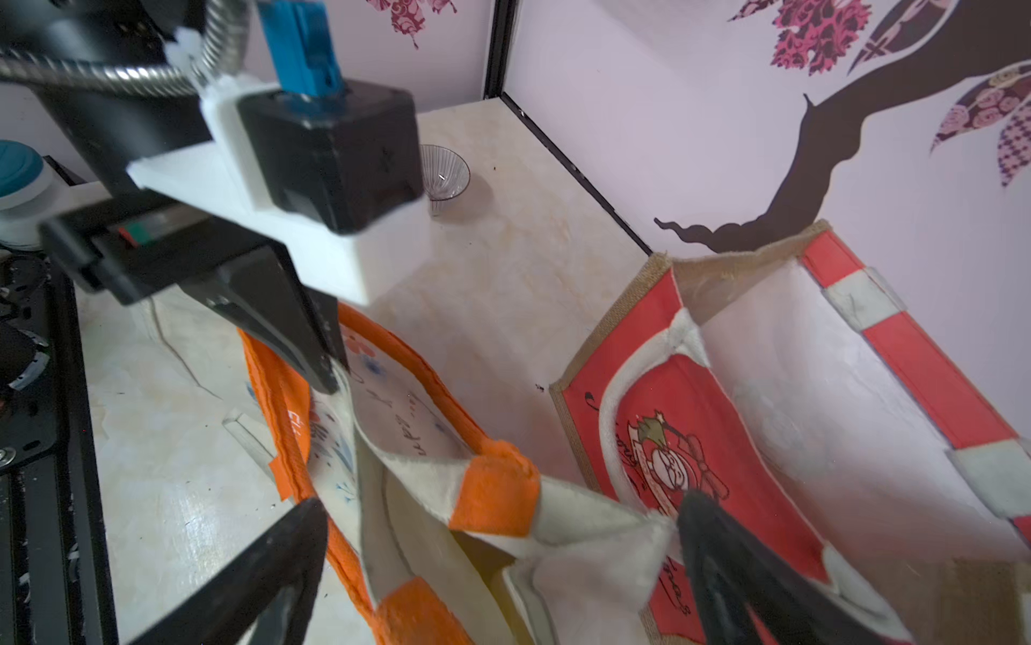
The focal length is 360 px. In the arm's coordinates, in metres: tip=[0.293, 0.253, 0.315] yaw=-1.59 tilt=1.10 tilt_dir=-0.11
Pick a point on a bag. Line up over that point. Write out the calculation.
Bag: at (900, 464)
Where the gripper would land: (442, 570)
Gap right in the picture: about 0.331 m
Gap up in the picture: about 0.061 m
Picture right, in the arm's axes = (cos(yaw), sin(yaw)) = (cos(-1.59), sin(-1.59)) = (-0.019, -1.000)
Picture up, in the arm's axes = (-sin(yaw), cos(yaw)) = (1.000, -0.019)
Move = gap right * picture right + gap up * picture up = 0.331 * (-0.019, -1.000) + 0.061 * (1.000, -0.019) = (0.055, -0.332) m
New position = tip + move = (0.293, 0.253) + (0.055, -0.332) = (0.348, -0.079) m
Distance to move = sqrt(0.055^2 + (-0.332)^2) = 0.337 m
Already lined up (within 0.02 m)? 0.337 >= 0.02, so no
